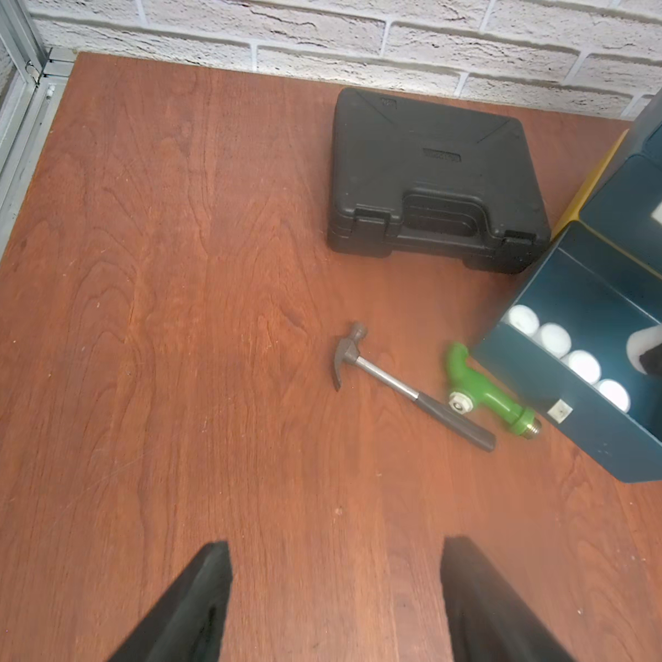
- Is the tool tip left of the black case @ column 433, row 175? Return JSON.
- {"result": true}
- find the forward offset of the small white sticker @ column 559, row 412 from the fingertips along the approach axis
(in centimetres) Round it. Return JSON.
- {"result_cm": 21}
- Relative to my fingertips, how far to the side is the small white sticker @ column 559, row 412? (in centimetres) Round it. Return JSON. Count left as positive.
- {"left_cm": -20}
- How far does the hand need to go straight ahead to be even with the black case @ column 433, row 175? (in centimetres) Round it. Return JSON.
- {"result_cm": 36}
